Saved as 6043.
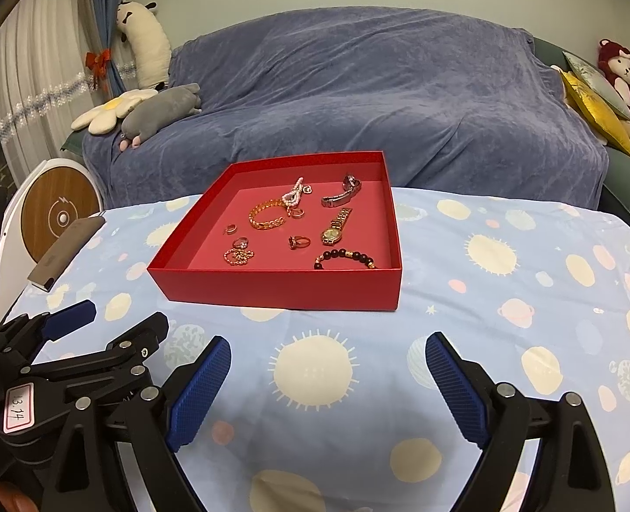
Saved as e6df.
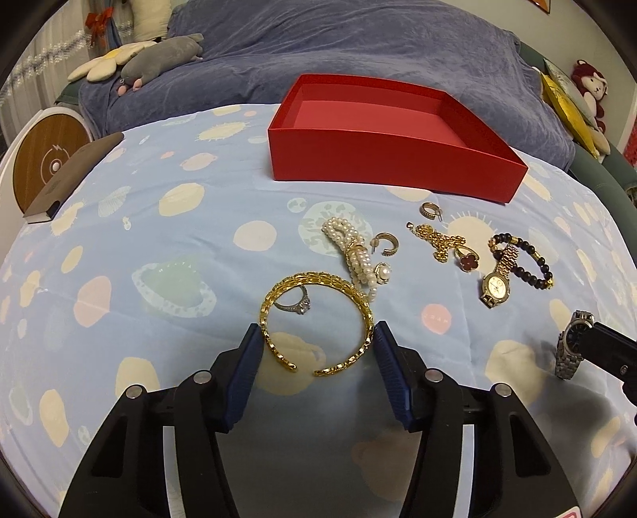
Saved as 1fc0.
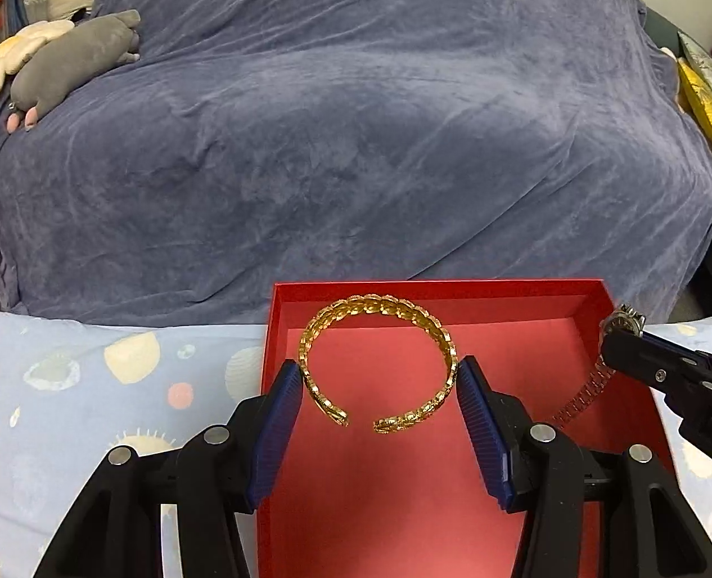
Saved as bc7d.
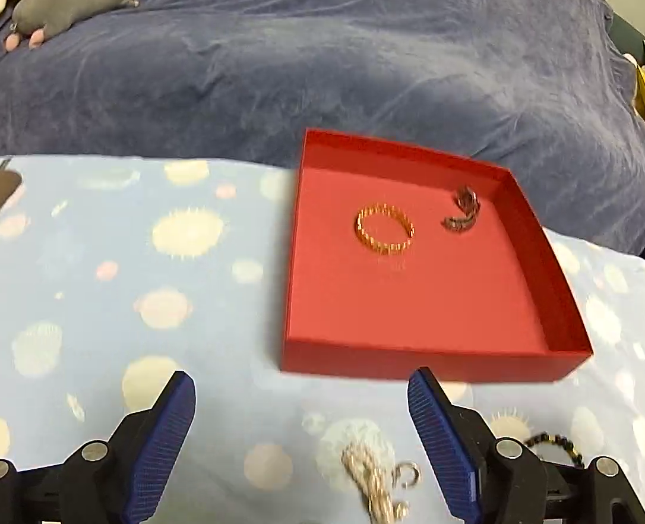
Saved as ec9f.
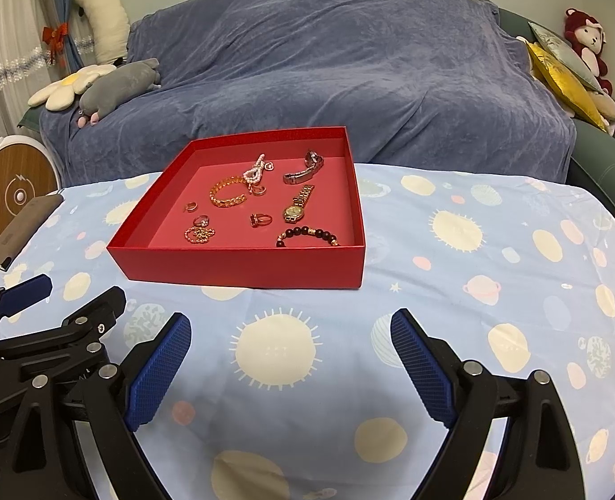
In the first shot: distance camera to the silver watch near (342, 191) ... 37.8 centimeters
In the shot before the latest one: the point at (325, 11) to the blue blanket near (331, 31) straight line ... 17.4 centimeters
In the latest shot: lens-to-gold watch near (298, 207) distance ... 30.3 centimeters
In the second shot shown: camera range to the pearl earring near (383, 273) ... 14.5 centimeters
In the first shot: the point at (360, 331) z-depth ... 21.3 centimeters
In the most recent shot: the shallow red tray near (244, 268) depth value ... 21.9 centimeters
